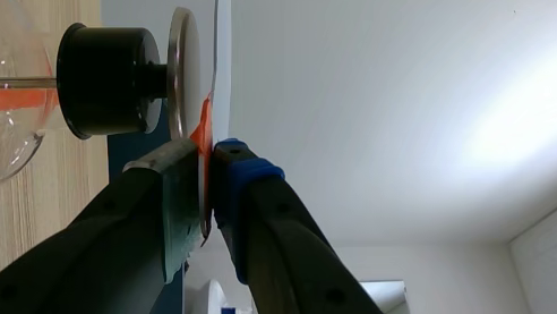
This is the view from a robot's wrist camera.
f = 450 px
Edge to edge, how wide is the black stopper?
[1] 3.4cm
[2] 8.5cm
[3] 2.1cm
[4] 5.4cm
[1]

